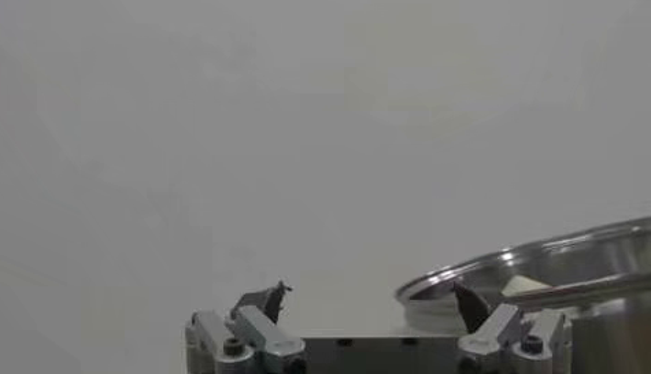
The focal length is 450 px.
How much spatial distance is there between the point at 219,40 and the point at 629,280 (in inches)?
24.96

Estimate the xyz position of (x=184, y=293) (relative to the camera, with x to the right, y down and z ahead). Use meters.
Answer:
(-0.203, 0.154, 0.659)

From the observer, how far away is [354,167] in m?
0.707

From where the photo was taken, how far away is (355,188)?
70.5cm

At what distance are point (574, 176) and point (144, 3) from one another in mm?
748

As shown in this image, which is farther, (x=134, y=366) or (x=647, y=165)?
(x=647, y=165)

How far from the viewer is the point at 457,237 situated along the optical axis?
0.718 metres

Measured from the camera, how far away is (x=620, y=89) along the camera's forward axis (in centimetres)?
78.7

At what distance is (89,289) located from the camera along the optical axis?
2.110 feet

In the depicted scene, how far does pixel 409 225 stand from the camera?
711 millimetres

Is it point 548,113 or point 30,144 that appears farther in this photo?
point 548,113

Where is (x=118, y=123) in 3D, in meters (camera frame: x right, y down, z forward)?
(-0.298, -0.091, 0.665)

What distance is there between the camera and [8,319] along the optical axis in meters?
0.625

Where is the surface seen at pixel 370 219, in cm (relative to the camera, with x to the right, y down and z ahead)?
(7.2, 5.1, 70.4)

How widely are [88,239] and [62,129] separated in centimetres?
16.0

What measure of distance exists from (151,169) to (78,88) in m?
0.154

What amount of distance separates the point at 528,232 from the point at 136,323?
0.623m

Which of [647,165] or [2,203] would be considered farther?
[647,165]

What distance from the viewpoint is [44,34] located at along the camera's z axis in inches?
25.97

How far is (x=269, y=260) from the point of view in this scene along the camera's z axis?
67.9 cm

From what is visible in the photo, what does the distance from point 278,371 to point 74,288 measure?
0.598m
